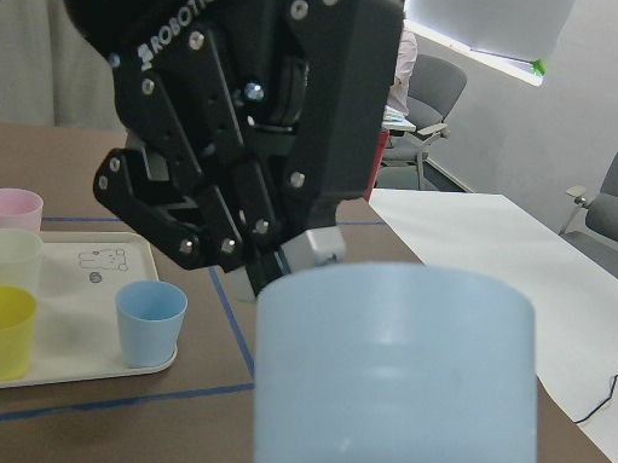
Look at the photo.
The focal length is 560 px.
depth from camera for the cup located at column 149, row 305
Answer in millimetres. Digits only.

659

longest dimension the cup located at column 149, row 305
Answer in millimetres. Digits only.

98

